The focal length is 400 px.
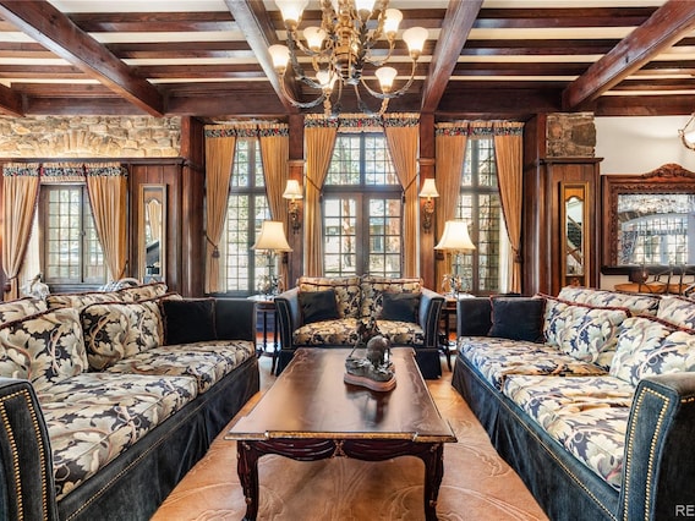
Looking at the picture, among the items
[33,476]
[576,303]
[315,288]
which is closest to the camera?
[33,476]

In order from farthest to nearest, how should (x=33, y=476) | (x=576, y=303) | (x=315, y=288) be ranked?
(x=315, y=288) > (x=576, y=303) > (x=33, y=476)

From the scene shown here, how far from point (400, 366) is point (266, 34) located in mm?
2818

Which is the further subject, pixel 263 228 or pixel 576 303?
pixel 263 228

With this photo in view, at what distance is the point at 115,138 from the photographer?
210 inches

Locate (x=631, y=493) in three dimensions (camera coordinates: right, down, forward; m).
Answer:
(0.85, 0.70, 1.15)

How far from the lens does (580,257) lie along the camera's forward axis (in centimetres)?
475

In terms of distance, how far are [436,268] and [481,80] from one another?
7.68 ft

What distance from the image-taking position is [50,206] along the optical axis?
213 inches

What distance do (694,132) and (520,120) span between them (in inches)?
76.9

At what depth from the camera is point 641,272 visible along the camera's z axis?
485cm

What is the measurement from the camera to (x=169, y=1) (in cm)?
318

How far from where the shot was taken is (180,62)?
429 centimetres

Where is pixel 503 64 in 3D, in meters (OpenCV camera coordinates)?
(1.68, -2.10, 4.18)

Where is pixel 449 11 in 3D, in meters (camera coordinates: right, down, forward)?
(0.80, -1.94, 3.06)

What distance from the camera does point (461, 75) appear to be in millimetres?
4361

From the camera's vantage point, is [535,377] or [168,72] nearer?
[535,377]

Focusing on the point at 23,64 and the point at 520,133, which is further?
the point at 520,133

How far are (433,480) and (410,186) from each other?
4.06 metres

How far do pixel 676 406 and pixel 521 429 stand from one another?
3.35ft

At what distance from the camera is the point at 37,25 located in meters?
3.10

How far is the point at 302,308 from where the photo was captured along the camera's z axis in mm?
3857

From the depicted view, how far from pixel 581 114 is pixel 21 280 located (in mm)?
7570
